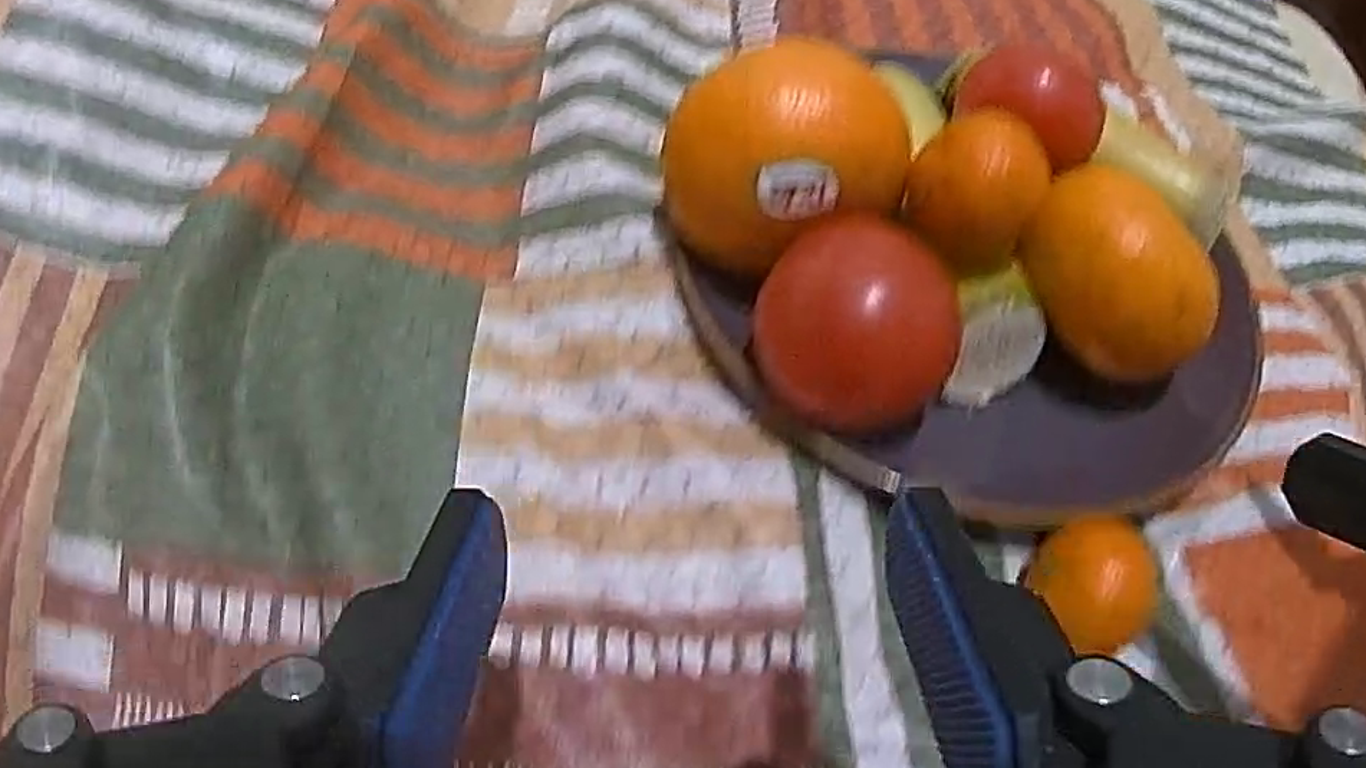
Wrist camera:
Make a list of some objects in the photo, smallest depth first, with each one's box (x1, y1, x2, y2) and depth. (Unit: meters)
- large orange fruit: [1024, 515, 1159, 656]; 0.176 m
- red tomato: [753, 214, 962, 435]; 0.189 m
- large orange fruit: [661, 37, 911, 277]; 0.205 m
- large orange fruit: [903, 109, 1051, 277]; 0.207 m
- large orange fruit: [1018, 164, 1219, 383]; 0.208 m
- dark round plate: [668, 233, 1261, 530]; 0.226 m
- red tomato: [954, 43, 1105, 172]; 0.234 m

